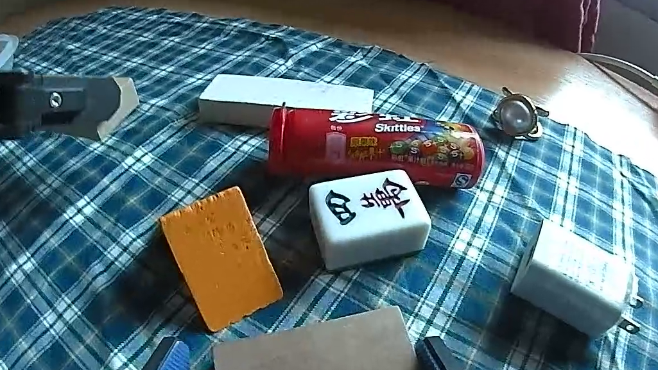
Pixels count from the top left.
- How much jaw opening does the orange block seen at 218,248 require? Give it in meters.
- That'd be about 0.029 meters.
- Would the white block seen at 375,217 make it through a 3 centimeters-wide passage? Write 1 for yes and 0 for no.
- 0
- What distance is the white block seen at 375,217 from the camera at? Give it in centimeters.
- Depth: 13.6 centimeters.
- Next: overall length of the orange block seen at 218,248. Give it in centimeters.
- I make the orange block seen at 218,248 about 4.2 centimeters.
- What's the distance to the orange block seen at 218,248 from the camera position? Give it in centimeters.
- Estimated at 13.0 centimeters.
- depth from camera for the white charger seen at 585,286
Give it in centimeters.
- Approximately 11.3 centimeters.
